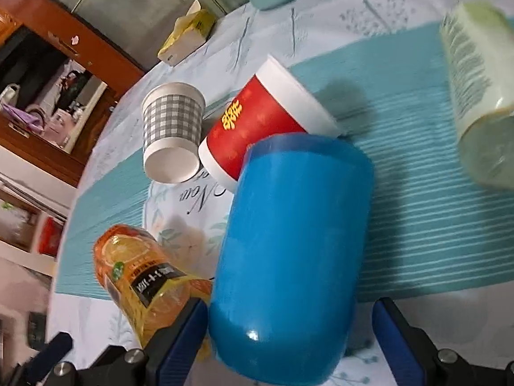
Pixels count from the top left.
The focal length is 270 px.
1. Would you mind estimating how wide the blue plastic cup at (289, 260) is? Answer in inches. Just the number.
2.3
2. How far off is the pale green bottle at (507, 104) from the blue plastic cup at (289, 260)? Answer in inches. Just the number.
4.1
